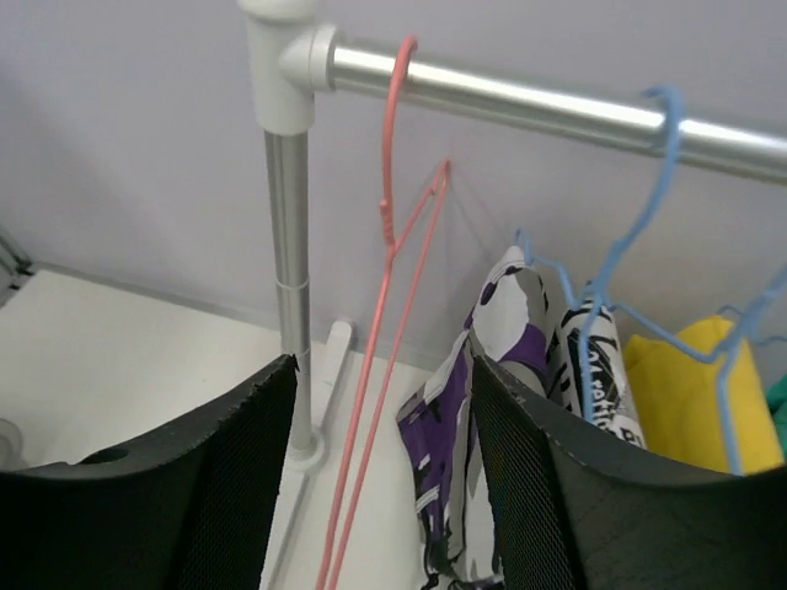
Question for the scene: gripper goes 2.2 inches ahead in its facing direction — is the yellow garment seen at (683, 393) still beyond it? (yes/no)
Yes.
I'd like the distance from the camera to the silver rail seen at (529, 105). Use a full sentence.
Looking through the camera, the silver rail seen at (529, 105) is about 6.9 inches away.
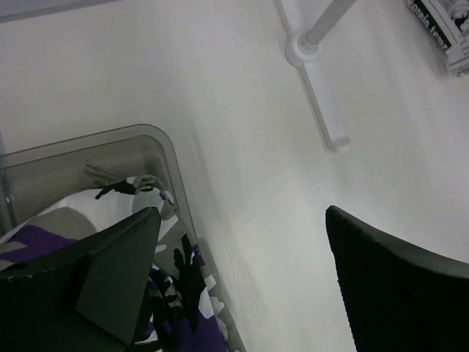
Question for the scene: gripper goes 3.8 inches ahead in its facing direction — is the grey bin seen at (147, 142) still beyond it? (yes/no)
Yes.
